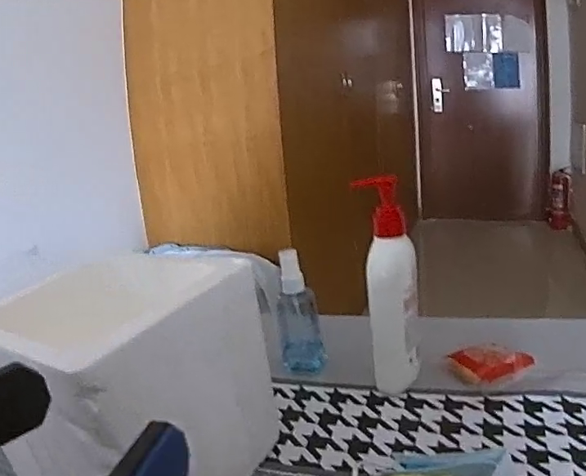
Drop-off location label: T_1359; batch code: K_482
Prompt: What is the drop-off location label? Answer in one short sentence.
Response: The drop-off location label is T_1359.

Prompt: How far back from the lens is the spot at (549,377)?
Response: 42.5 cm.

Prompt: What's the distance to the white foam box at (131,365) from the camera position?
Response: 26.0 cm.

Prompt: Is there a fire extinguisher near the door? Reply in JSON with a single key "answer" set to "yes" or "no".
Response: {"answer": "yes"}

Prompt: How far from the spot at (307,117) is the white foam box at (131,365)?
Response: 154.4 cm.

Prompt: please estimate depth for the spot at (548,469)
Response: 30.9 cm.

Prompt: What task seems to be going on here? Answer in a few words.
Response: Possibly tidying or sorting tabletop items

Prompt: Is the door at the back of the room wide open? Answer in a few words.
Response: No, it's closed.

